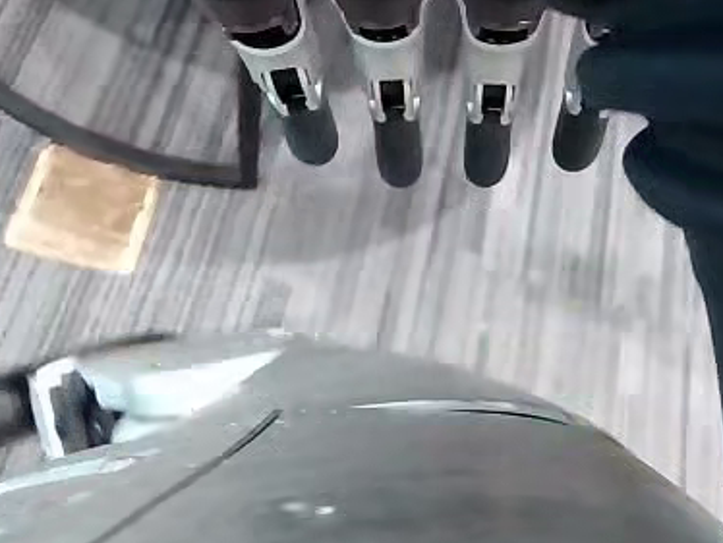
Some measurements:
**Tell me the distance from the camera to the spot at (8, 31). (in m) Digits only.**
0.665

**please estimate depth for the spot at (693, 333)
(in m) Digits only.**
0.701

**Tell me how far it is between the spot at (64, 534) and the spot at (693, 333). (in m) Digits only.**
0.756

**I need the depth offset of the spot at (470, 265) relative to the spot at (64, 534), please. (in m) Digits only.**
0.549

**From this vantage point, how far off is the spot at (144, 85), in m? Digits only.**
0.672

**Check: the spot at (611, 89) nearer than 0.05 m to camera?**
no

**How far does the spot at (144, 85) sit from the spot at (470, 265), in m? Digits only.**
0.394

